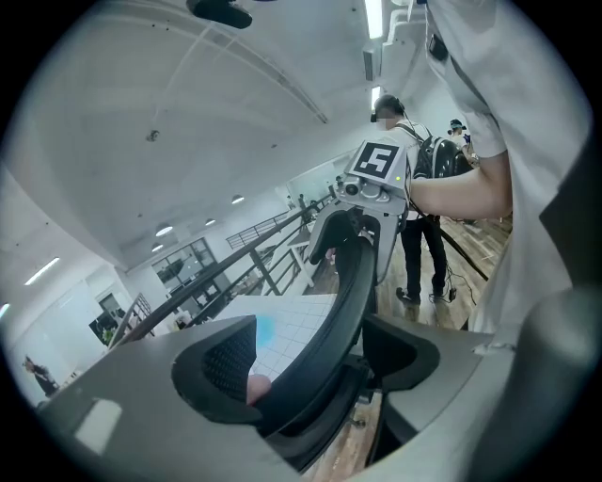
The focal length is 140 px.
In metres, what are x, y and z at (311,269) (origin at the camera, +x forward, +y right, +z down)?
(2.362, 0.134, 0.467)

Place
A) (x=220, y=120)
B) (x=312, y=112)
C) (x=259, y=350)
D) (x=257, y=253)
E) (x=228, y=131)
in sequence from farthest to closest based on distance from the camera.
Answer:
(x=312, y=112) → (x=228, y=131) → (x=220, y=120) → (x=257, y=253) → (x=259, y=350)

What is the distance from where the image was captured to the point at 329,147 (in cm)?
445.9

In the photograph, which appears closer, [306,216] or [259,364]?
[259,364]

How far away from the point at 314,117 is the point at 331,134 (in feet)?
3.168

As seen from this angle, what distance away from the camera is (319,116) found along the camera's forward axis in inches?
131.18

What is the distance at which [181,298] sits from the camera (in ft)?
2.941

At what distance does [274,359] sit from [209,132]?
3.656 meters

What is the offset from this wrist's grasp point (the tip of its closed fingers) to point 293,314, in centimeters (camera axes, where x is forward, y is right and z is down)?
(53.1, -5.6, 29.8)

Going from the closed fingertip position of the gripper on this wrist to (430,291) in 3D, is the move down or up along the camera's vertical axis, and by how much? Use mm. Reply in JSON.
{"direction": "down", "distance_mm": 435}

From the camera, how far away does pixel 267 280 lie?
1.598 m

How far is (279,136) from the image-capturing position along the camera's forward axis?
3.714 m

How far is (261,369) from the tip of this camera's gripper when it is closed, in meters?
0.538

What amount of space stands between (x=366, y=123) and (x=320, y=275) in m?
4.738

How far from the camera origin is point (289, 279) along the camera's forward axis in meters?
2.047

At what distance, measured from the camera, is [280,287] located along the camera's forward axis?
1898 millimetres

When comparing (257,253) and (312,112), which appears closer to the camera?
(257,253)

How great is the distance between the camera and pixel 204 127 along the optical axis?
77.36 inches

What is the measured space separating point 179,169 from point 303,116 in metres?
3.470

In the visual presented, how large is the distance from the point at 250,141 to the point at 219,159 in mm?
956

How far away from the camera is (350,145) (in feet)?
13.797

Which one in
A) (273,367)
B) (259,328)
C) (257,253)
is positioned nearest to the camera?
(273,367)

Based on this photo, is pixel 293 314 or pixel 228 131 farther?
pixel 228 131

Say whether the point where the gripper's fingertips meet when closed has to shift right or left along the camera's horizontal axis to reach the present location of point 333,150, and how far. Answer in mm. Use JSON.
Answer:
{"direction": "right", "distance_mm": 1047}

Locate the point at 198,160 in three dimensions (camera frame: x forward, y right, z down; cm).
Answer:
(267.5, -250.1, -194.7)

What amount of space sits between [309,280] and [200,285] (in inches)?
54.76

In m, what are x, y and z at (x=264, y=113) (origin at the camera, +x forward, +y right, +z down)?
(2.518, -0.883, -2.914)
